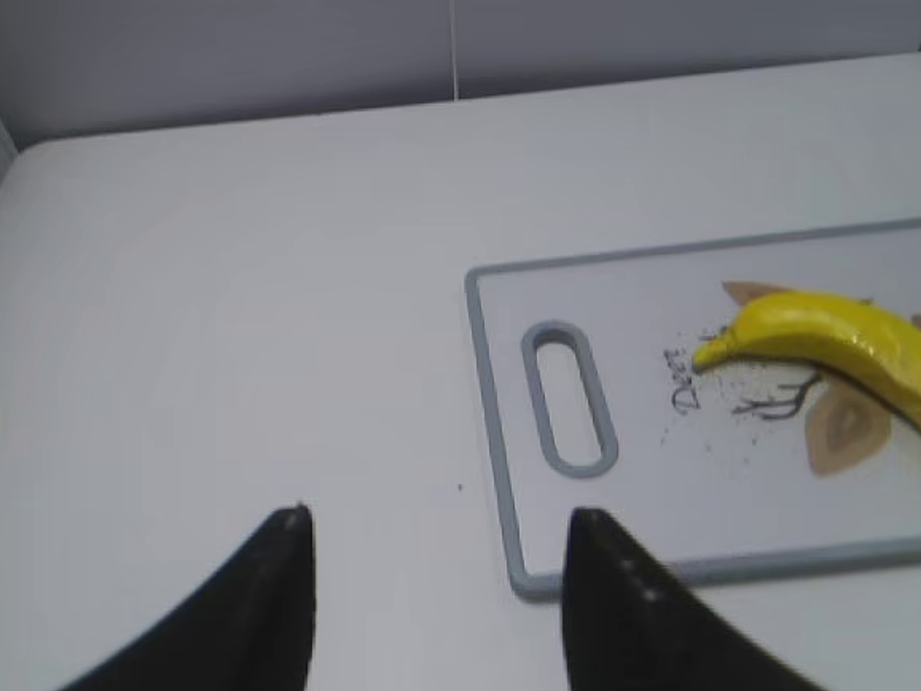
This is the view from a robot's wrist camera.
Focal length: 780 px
For the next grasp on the banana, shift left or shift right? Tell me briefly. I'm going with right.
Along the gripper's pointing direction, would the banana lie beyond a 0.5 meters advance? (yes/no) No
